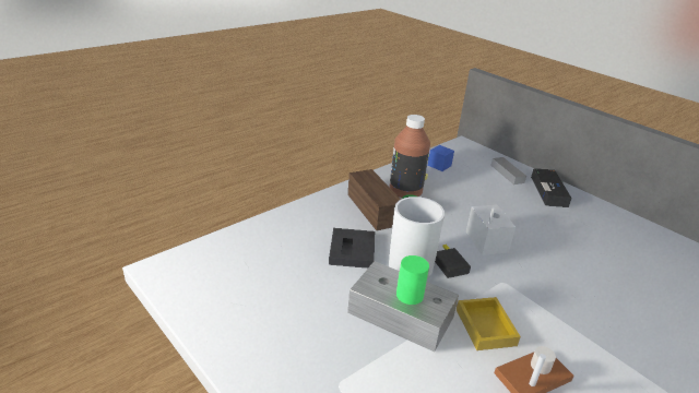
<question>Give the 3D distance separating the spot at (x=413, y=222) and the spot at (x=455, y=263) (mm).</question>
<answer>117</answer>
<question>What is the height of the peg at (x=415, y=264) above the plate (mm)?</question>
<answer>51</answer>
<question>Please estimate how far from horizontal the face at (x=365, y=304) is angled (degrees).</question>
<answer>89</answer>
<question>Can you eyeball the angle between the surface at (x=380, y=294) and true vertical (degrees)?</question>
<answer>90</answer>
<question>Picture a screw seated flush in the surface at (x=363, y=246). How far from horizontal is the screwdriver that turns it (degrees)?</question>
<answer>90</answer>
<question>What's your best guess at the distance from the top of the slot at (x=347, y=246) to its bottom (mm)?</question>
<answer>8</answer>
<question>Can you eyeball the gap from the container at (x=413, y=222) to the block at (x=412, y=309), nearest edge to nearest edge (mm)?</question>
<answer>32</answer>
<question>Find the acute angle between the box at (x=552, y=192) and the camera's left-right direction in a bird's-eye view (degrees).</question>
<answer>87</answer>
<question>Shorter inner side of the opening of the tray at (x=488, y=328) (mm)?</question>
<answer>46</answer>
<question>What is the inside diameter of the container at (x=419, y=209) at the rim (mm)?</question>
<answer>63</answer>
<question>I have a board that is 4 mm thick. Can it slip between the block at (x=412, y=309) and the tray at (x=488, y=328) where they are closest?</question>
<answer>yes</answer>
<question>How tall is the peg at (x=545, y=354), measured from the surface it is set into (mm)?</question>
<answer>21</answer>
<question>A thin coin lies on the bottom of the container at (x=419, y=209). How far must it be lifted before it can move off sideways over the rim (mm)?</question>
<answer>94</answer>
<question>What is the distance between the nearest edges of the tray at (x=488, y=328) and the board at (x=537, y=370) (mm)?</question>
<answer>21</answer>
